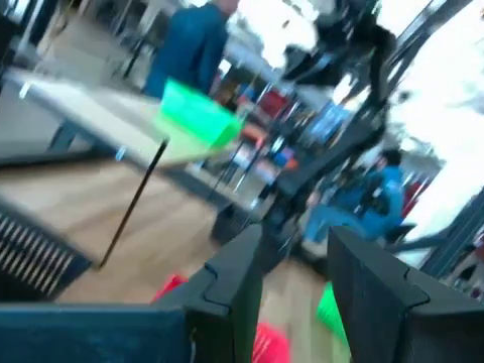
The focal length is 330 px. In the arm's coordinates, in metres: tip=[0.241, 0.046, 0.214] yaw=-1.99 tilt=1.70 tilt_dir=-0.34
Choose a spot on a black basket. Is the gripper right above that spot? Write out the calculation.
Black basket: pixel (12, 263)
Going straight down, the gripper lands: below the picture
Error right in the picture ≈ -0.172 m
Error up in the picture ≈ 0.185 m
Picture right, in the arm's axes = (cos(yaw), sin(yaw)) = (cos(-1.99), sin(-1.99)) = (-0.407, -0.913)
Picture up, in the arm's axes = (-sin(yaw), cos(yaw)) = (0.913, -0.407)
Move = error right × picture right + error up × picture up = -0.172 × (-0.407, -0.913) + 0.185 × (0.913, -0.407) = (0.239, 0.082) m
Goal = tip + move = (0.241, 0.046) + (0.239, 0.082) = (0.480, 0.128) m
Distance to move = √(0.239² + 0.082²) = 0.253 m
Lined up (within 0.02 m)? 0.253 ≥ 0.02, so no
